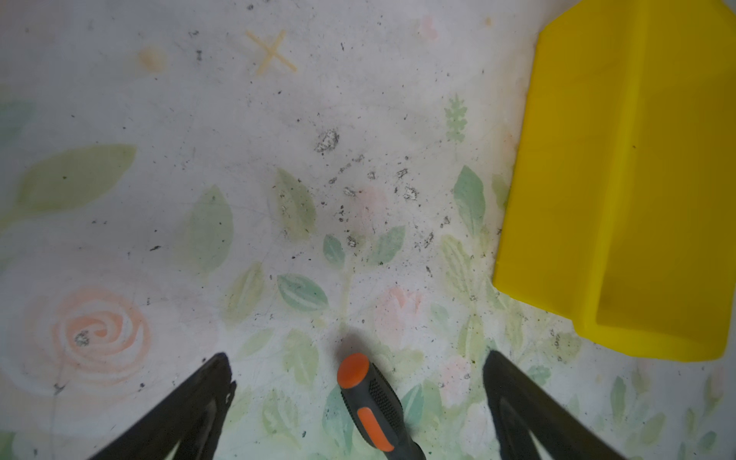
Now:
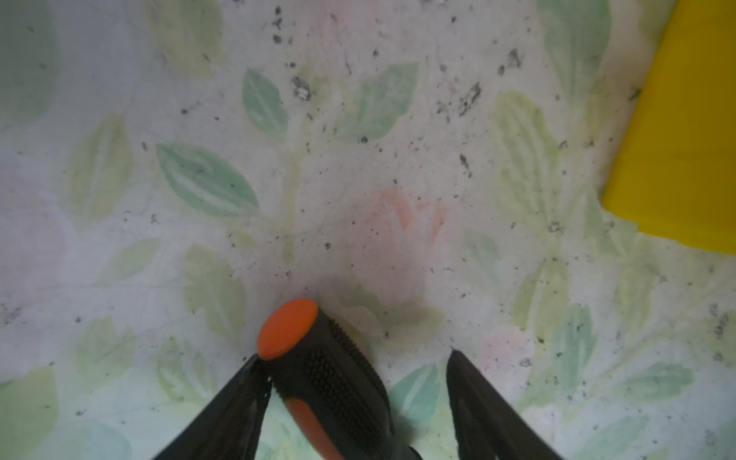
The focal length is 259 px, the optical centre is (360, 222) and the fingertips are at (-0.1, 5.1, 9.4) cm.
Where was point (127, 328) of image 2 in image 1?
[247, 387]
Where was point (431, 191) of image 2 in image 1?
[413, 286]
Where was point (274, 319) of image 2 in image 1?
[346, 367]
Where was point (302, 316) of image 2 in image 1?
[362, 363]
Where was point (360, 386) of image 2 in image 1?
[392, 398]
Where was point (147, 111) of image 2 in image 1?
[274, 258]
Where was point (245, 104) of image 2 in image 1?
[324, 251]
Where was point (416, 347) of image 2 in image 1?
[410, 375]
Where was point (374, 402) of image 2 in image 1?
[398, 410]
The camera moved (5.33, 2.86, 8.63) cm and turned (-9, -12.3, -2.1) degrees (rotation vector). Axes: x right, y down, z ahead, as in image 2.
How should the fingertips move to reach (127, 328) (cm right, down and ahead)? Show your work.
In image 1: (247, 387)
Lens distortion: small
Corrected for the turn = (247, 387) rotated by (9, 12.3, 2.1) degrees = (310, 324)
Parallax in x = 310 - 127 = 183 px
Pixels from centre = 310 - 360 = -50 px
Depth = (focal length * move right - pixels from centre * move ahead) / parallax = (259 * 5.33 - (-50) * 8.63) / 183 = (1380.47 - (-431.5)) / 183 = 1811.97 / 183 = 9.9 cm
Right of the camera ~ -8.9 cm
Down from the camera ~ 3.8 cm
Offset = (right, down, depth) - fingertips = (-8.9, 3.8, 9.9) - (-0.1, 5.1, 9.4) = (-8.8, -1.3, 0.5) cm
Is that point where the fingertips would close? no
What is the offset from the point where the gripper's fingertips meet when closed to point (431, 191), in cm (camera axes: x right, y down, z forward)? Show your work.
In image 1: (413, 286)
Lens distortion: small, but non-square pixels can throw off triangulation
Estimated depth ~ 10.3 cm
Right of the camera = (x - centre x) * depth / focal length = (431 - 360) * 10.3 / 259 = 2.8 cm
Down from the camera = (y - centre y) * depth / focal length = (191 - 222) * 10.3 / 259 = -1.2 cm
Offset = (right, down, depth) - fingertips = (2.8, -1.2, 10.3) - (-0.1, 5.1, 9.4) = (2.9, -6.3, 0.9) cm
Is that point where the fingertips would close? no
